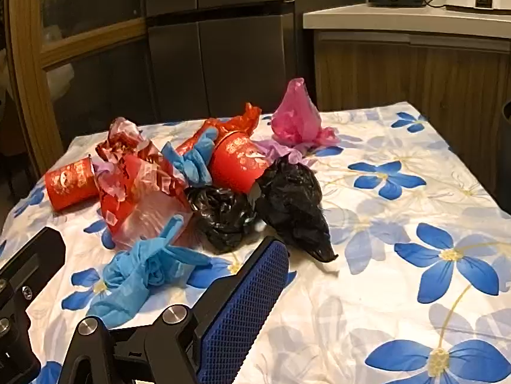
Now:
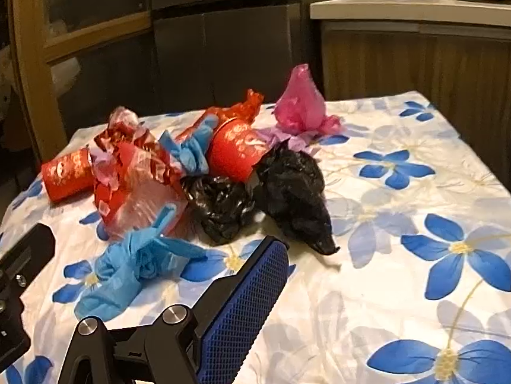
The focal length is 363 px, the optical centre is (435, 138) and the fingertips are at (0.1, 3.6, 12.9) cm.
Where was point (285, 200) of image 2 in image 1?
[287, 211]
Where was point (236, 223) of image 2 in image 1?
[239, 232]
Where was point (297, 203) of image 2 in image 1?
[298, 214]
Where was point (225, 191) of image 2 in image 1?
[229, 202]
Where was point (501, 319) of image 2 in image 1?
[488, 321]
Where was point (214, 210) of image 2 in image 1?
[218, 220]
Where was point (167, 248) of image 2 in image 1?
[174, 256]
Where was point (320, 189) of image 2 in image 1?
[318, 200]
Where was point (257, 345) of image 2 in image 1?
[261, 345]
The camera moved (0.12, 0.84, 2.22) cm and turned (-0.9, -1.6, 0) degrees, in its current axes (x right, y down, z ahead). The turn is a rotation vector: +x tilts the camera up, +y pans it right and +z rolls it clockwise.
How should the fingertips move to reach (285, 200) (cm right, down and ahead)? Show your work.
In image 1: (287, 211)
Lens distortion: too large to triangulate
Depth ≈ 28.0 cm
Right of the camera ≈ -12.4 cm
Down from the camera ≈ 5.1 cm
Offset = (right, down, depth) - fingertips = (-12.4, 5.1, 28.0) - (0.1, 3.6, 12.9) = (-12.5, 1.5, 15.1) cm
Between the fingers? no
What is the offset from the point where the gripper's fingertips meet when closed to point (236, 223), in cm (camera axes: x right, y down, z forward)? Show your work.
In image 1: (239, 232)
Lens distortion: too large to triangulate
Depth ≈ 29.1 cm
Right of the camera ≈ -18.3 cm
Down from the camera ≈ 7.8 cm
Offset = (right, down, depth) - fingertips = (-18.3, 7.8, 29.1) - (0.1, 3.6, 12.9) = (-18.4, 4.2, 16.2) cm
Between the fingers? no
